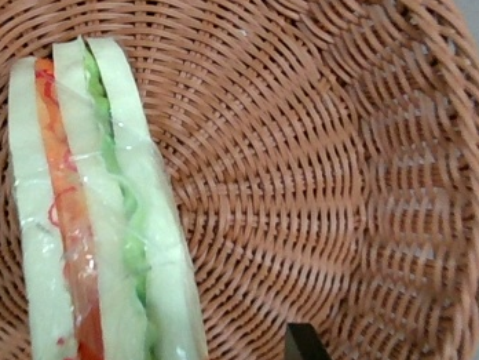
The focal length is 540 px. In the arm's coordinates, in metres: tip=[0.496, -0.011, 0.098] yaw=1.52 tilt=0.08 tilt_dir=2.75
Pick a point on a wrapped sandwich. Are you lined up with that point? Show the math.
Wrapped sandwich: pixel (101, 262)
Going straight down, the gripper lands at: (132, 331)
Error right in the image ≈ -0.008 m
Error up in the image ≈ 0.023 m
Image right, in the arm's axes = (cos(yaw), sin(yaw)) = (cos(1.52), sin(1.52)) = (0.051, 0.999)
Image up, in the arm's axes = (-sin(yaw), cos(yaw)) = (-0.999, 0.051)
Move = error right × image right + error up × image up = -0.008 × (0.051, 0.999) + 0.023 × (-0.999, 0.051) = (-0.023, -0.007) m
Target = tip + move = (0.496, -0.011) + (-0.023, -0.007) = (0.473, -0.018) m
Length of the move = √((-0.023)² + (-0.007)²) = 0.024 m
Lined up (within 0.02 m)? 0.024 ≥ 0.02, so no
